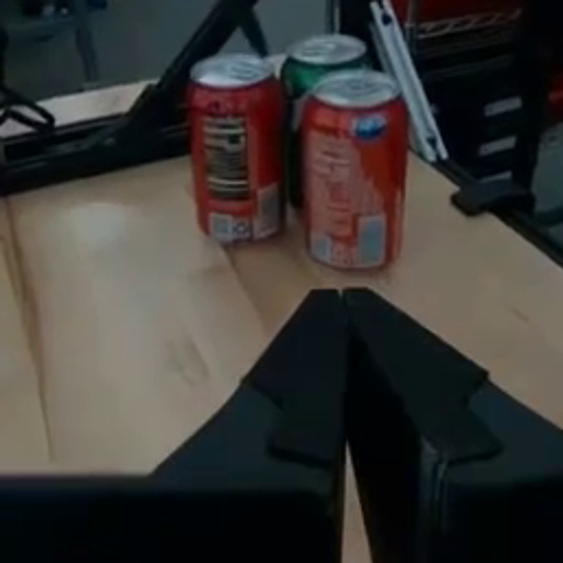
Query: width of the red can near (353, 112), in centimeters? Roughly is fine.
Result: Something like 6 cm.
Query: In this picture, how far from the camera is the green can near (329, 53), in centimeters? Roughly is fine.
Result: Estimated at 48 cm.
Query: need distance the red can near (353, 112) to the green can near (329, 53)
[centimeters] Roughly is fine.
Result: approx 8 cm
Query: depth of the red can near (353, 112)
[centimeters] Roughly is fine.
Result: It's 41 cm away.
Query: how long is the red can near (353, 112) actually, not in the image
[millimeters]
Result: close to 127 mm
